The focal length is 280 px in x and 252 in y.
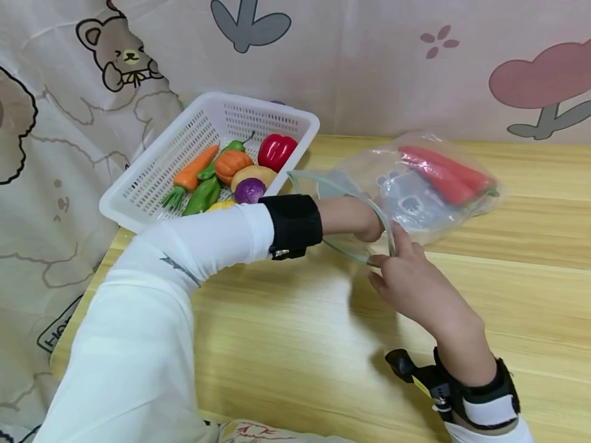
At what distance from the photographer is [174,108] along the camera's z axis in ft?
2.04

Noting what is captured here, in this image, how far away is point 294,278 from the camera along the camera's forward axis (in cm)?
47.1

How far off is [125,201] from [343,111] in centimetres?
43.9

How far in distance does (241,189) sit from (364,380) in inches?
13.97

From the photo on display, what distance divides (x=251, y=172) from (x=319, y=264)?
0.22 m

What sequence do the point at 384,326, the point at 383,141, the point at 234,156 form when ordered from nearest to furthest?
the point at 384,326 → the point at 234,156 → the point at 383,141

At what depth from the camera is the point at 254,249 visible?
0.27 meters

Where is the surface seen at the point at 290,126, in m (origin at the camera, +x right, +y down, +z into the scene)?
(-0.010, -0.204, 0.548)

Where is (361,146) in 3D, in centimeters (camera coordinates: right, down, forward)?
(13.7, -17.6, 60.2)

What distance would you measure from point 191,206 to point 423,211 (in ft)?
1.37

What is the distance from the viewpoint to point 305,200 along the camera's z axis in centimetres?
30.0

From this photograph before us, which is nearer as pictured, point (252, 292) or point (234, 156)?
point (252, 292)

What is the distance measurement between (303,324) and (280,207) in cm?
25.0

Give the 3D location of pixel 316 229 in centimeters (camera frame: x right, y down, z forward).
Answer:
(2.1, 0.9, 29.1)

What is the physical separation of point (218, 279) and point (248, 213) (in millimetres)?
250

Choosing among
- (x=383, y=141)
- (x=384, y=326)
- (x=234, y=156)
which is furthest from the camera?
(x=383, y=141)

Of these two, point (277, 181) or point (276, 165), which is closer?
point (277, 181)

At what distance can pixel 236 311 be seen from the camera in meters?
0.45

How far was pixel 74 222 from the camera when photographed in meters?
0.44

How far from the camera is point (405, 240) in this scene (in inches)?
13.51

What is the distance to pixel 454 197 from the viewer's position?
487 mm

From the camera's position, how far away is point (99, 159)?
0.48m

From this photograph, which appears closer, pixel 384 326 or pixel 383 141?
pixel 384 326
